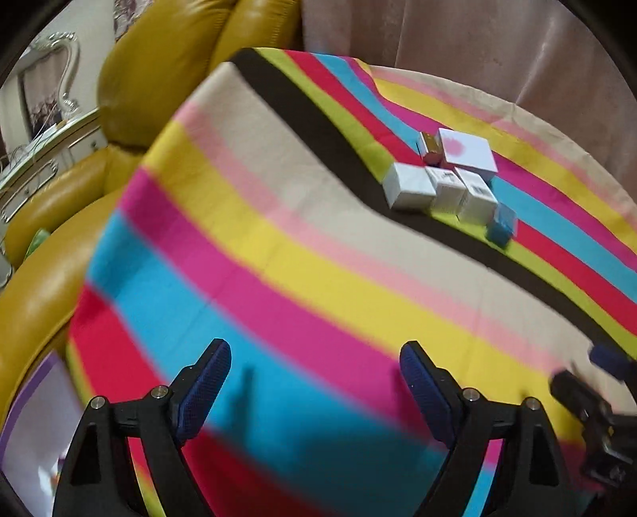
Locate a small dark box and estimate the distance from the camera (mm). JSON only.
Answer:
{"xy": [429, 148], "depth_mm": 278}

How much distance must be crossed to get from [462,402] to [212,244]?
204mm

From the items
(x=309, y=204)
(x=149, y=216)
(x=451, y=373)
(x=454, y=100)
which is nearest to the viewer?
(x=451, y=373)

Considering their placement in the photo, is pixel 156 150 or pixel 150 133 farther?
pixel 150 133

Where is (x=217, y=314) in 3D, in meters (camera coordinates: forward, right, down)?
(0.164, -0.070, 0.030)

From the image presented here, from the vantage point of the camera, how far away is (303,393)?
0.432 ft

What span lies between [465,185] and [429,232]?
0.254 ft

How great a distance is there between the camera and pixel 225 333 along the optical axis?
0.155 meters

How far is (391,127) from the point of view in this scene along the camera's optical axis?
0.985 feet

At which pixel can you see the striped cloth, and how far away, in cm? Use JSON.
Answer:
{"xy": [278, 246], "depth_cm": 20.6}

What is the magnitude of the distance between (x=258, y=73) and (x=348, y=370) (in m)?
0.286

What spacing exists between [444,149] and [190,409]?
0.364 metres

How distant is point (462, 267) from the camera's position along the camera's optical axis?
19.7 cm

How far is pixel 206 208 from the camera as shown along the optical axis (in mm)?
198

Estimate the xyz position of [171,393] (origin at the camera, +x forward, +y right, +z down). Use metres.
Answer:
(0.068, -0.051, 0.042)

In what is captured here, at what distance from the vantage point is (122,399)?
0.114m

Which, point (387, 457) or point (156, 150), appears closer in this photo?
point (387, 457)

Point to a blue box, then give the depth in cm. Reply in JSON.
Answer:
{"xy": [502, 225], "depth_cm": 20.7}

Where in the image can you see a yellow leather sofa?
(151,78)

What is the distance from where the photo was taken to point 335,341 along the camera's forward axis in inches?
6.07

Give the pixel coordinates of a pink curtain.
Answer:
[497, 40]

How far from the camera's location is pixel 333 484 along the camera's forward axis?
0.314 feet
